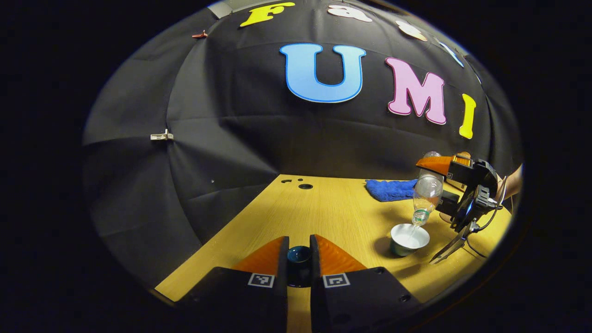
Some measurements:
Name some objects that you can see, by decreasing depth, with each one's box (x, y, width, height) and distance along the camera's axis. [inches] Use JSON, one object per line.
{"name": "blue letter U", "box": [280, 43, 86, 60], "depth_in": 17.7}
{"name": "blue cloth", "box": [366, 179, 51, 23], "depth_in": 17.3}
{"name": "white bowl", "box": [390, 223, 40, 33], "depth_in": 6.4}

